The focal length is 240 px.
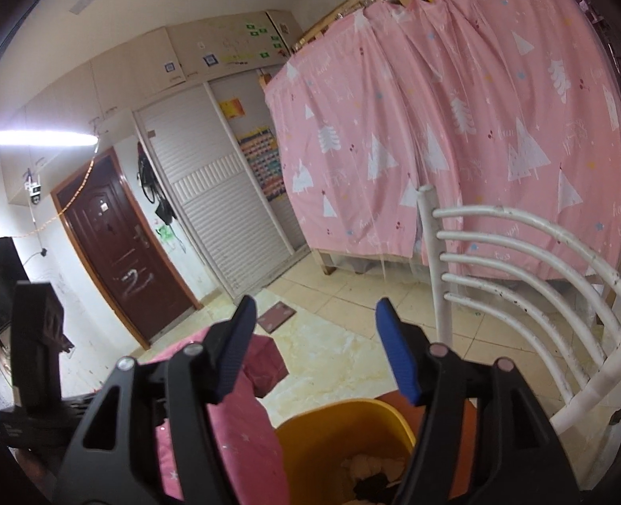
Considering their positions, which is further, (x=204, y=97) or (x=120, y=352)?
(x=120, y=352)

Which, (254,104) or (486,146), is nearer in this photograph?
(486,146)

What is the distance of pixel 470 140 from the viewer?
754 millimetres

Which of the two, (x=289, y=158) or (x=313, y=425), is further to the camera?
(x=289, y=158)

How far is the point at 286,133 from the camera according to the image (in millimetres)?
1520

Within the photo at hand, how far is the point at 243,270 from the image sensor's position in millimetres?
2143

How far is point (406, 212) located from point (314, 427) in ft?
3.446

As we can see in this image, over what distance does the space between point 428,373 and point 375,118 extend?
1213 millimetres

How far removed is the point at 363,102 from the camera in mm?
1026

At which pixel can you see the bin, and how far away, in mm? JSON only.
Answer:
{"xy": [311, 430], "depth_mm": 313}

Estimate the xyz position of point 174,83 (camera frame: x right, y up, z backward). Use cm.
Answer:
(-120.9, 146.8, -151.4)

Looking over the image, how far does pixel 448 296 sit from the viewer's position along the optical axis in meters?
0.341

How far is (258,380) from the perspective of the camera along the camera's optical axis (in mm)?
496

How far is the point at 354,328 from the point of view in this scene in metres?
1.309

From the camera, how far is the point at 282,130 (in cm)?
154.0

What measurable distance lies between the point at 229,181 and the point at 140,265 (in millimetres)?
1341

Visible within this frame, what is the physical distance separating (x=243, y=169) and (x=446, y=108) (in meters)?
1.746

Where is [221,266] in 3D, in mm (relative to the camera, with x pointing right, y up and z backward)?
(-773, -127, -2021)
